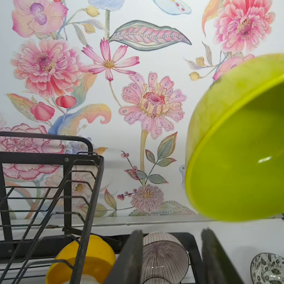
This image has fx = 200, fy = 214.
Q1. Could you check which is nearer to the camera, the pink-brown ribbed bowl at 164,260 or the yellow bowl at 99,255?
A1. yellow bowl

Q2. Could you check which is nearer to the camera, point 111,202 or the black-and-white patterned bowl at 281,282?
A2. black-and-white patterned bowl at 281,282

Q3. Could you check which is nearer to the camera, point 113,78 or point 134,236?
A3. point 134,236

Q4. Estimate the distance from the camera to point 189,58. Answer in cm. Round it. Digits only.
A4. 41

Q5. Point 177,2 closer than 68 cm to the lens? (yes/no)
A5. yes

